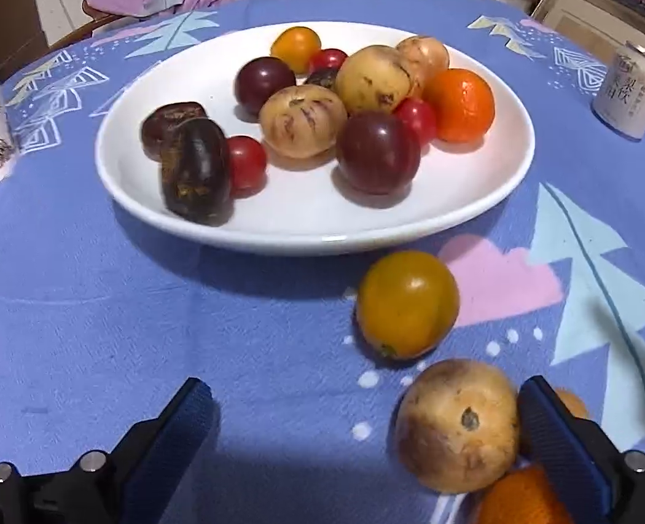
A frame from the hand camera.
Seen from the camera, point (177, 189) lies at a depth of 15.1 cm.
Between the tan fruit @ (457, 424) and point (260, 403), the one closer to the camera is the tan fruit @ (457, 424).
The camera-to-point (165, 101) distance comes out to 23.2 cm.
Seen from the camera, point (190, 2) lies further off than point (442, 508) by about 65.9 cm.
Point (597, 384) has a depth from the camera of 13.0 cm.
